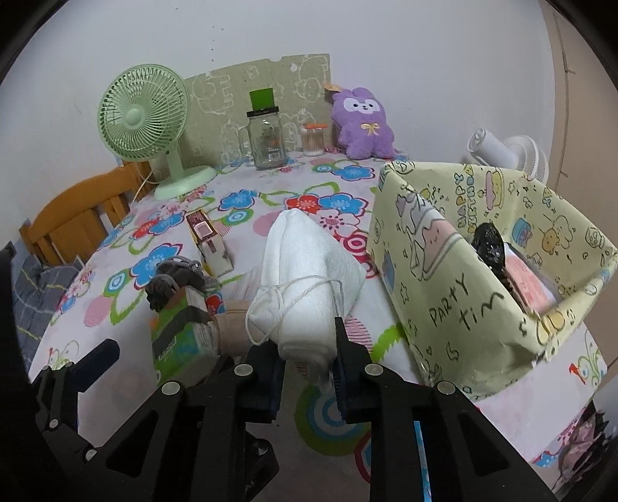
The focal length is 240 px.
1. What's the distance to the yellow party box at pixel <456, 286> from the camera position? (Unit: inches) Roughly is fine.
3 in
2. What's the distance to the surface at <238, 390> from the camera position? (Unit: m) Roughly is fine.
0.07 m
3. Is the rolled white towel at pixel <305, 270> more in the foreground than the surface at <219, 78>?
yes
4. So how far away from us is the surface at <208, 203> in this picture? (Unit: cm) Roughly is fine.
39 cm
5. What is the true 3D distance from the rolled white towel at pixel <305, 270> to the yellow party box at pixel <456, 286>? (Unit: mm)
67 mm
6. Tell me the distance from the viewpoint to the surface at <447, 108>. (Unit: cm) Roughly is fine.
53 cm
